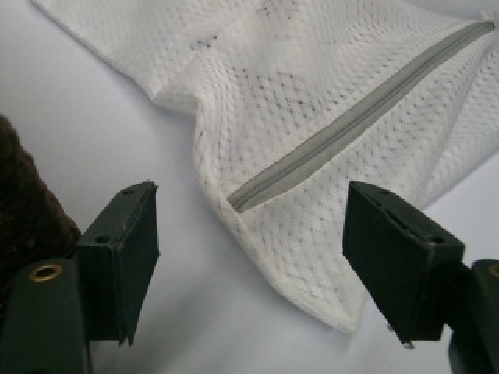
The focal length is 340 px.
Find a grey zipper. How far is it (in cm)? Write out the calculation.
Location: (353, 120)
Edges: (355, 105), (370, 125)
Apparent size = √((370 - 355)² + (125 - 105)²) = 25 px
Real size ≈ 1.6 cm
Distance = focal length · real size / apparent size = 340 · 1.6 / 25 = 21.8 cm
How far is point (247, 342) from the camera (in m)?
0.135
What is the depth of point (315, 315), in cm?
14.2
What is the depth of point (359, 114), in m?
0.209
